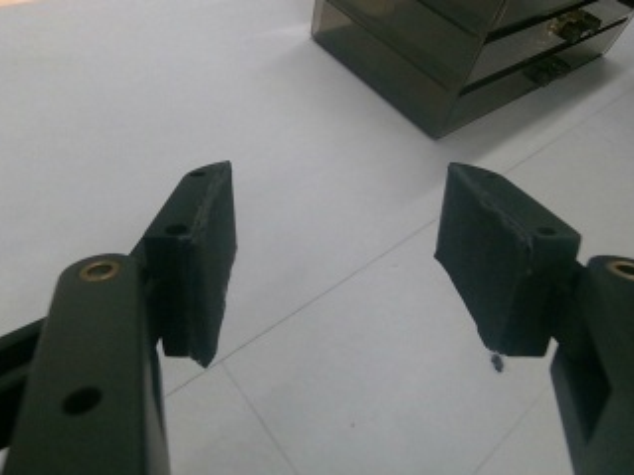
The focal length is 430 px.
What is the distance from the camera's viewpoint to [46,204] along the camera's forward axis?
0.203 meters

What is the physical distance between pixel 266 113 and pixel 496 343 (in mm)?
215

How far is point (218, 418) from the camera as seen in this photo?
0.160 metres

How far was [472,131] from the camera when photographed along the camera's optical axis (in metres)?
0.287

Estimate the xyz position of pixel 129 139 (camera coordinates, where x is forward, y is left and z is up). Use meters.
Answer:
(0.237, 0.104, 0.054)

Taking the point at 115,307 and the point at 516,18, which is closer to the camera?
the point at 115,307

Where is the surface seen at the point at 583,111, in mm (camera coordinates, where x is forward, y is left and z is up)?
(323, -200, 95)

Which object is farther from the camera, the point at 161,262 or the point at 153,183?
the point at 153,183

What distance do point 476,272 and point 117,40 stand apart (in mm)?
293

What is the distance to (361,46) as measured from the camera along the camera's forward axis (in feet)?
0.945

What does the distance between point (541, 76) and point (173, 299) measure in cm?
32.0

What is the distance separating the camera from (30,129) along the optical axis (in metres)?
0.229

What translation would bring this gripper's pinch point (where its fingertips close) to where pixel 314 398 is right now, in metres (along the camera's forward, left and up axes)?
(0.062, 0.004, -0.069)

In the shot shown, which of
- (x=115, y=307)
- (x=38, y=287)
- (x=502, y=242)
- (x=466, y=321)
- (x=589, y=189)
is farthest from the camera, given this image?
(x=589, y=189)

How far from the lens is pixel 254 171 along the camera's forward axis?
23.7 centimetres

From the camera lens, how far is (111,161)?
22.6 cm

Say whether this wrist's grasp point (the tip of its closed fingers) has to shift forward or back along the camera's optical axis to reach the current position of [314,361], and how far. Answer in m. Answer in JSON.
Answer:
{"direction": "forward", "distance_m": 0.071}

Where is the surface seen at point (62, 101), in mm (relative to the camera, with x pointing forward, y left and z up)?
(245, 148, 79)

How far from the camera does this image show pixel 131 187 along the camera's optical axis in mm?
217

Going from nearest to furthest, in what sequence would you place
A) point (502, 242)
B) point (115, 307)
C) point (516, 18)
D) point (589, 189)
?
point (115, 307) → point (502, 242) → point (516, 18) → point (589, 189)

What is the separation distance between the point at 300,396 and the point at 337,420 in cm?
1.7

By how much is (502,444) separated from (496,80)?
0.686ft

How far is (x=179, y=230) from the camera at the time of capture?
83 mm

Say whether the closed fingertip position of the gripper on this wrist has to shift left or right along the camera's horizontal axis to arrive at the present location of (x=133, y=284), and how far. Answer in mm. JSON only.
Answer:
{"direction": "left", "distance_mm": 34}

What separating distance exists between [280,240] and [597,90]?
30.2 centimetres

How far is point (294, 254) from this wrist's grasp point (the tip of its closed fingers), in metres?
0.103

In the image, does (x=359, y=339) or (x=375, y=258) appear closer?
(x=359, y=339)
